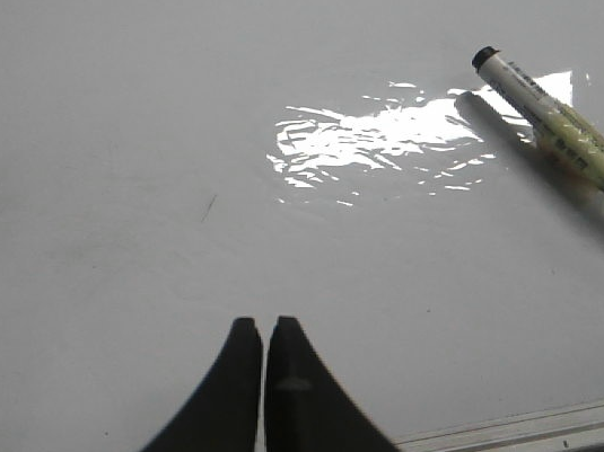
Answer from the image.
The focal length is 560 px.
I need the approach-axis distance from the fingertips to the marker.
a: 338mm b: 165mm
b
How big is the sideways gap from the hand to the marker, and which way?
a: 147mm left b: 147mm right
b
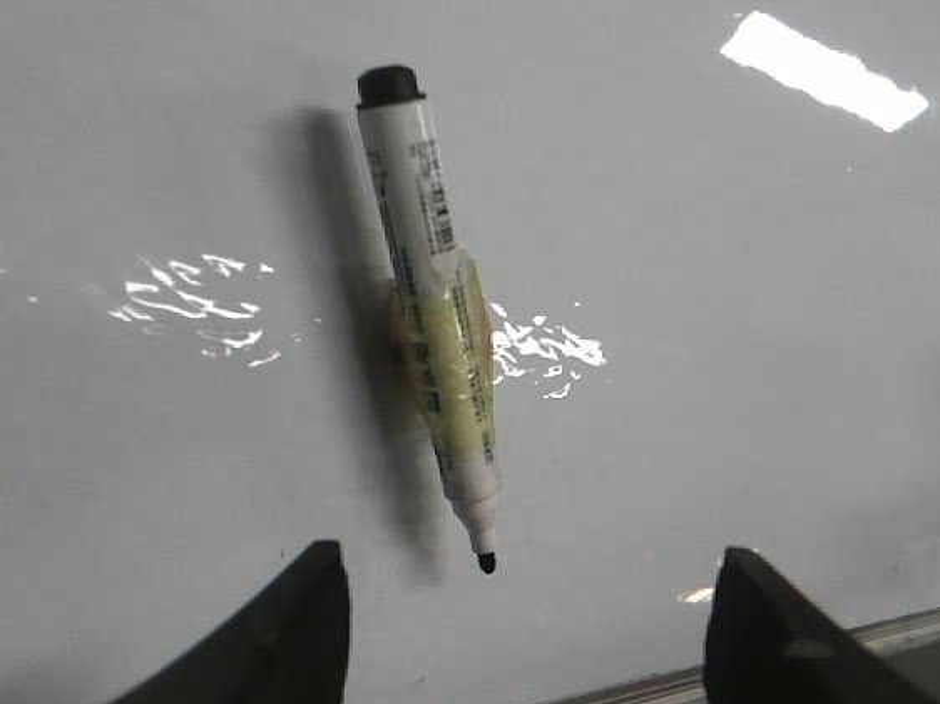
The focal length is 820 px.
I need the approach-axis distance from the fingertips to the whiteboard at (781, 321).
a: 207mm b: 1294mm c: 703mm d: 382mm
a
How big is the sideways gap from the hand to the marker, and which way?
19mm left.
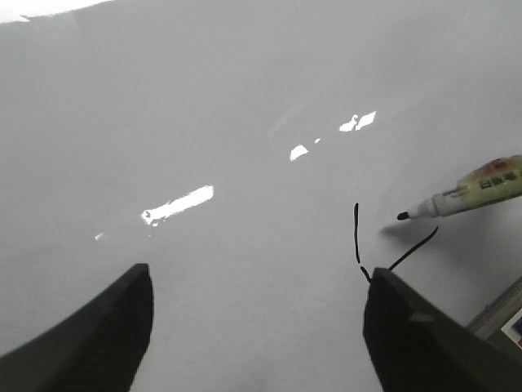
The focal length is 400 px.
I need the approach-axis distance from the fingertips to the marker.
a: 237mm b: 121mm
b
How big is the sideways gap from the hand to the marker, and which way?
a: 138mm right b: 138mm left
a
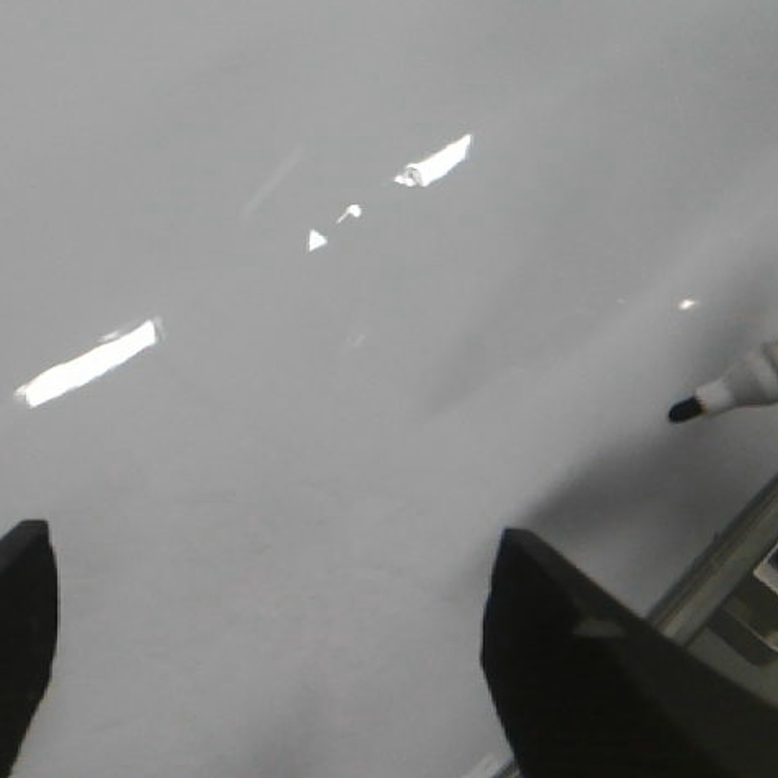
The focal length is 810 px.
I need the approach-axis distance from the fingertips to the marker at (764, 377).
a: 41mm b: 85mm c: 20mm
b
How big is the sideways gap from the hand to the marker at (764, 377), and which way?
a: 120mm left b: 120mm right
b
